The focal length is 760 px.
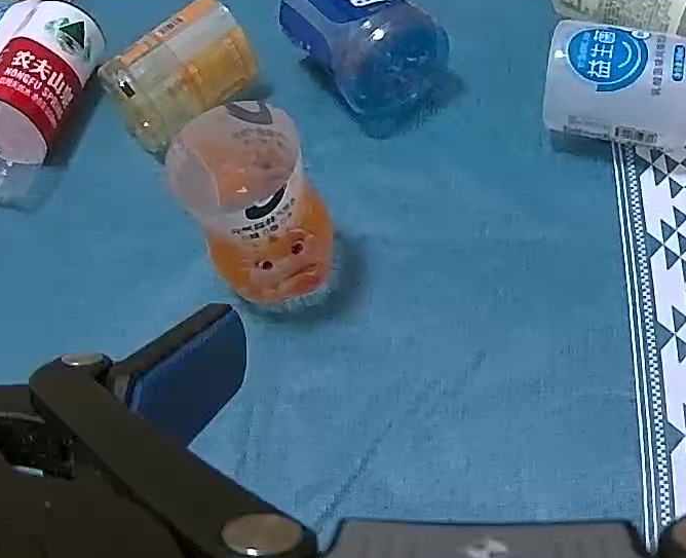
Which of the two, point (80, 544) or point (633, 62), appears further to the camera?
point (633, 62)

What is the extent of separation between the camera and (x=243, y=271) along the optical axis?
1.090ft

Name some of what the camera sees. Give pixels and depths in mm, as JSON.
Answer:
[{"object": "teal cloth", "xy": [492, 281], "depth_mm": 354}, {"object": "blue logo", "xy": [619, 76], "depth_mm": 333}, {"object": "orange cup", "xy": [256, 207], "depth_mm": 300}]

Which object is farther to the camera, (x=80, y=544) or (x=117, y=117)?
(x=117, y=117)

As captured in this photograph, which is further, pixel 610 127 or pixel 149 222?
pixel 149 222

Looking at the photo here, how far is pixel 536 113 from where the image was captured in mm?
400

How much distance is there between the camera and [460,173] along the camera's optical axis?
38.8 centimetres

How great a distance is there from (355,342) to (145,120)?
168mm

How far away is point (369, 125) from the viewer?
1.368 ft

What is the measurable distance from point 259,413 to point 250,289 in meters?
0.056

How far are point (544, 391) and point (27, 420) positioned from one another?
0.264 metres

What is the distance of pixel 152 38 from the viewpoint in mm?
404

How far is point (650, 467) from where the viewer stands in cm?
29.3

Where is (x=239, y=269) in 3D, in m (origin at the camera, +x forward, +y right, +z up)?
(0.331, -0.045, 0.003)

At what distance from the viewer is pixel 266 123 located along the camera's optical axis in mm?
313

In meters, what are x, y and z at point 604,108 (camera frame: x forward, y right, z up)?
(0.342, 0.124, 0.080)

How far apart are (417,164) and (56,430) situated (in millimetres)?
328

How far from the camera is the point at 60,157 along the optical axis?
45.1 cm
